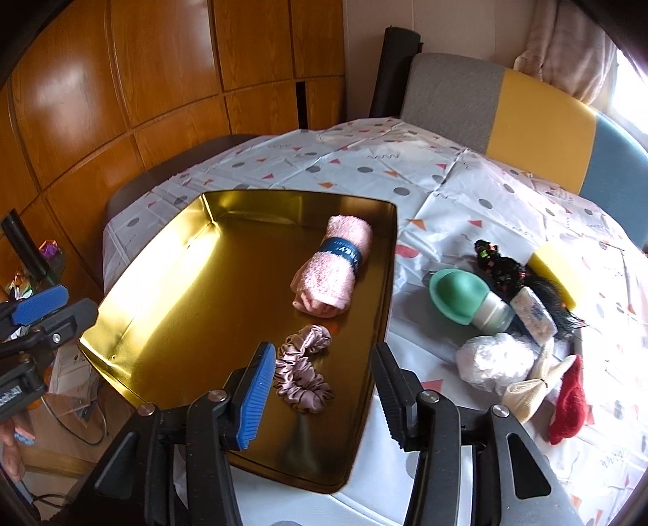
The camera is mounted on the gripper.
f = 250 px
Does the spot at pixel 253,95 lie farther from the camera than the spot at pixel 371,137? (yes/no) Yes
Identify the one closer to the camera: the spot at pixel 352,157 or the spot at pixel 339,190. Looks like the spot at pixel 339,190.
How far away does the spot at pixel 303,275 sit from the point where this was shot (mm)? About 214 mm from the camera.
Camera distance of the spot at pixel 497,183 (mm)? Depth: 410 mm.
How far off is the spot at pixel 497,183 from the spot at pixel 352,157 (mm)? Somewhere around 325 mm.
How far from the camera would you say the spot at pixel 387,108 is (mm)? 880 mm from the camera.
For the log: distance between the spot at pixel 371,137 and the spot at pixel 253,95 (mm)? I get 622 mm.
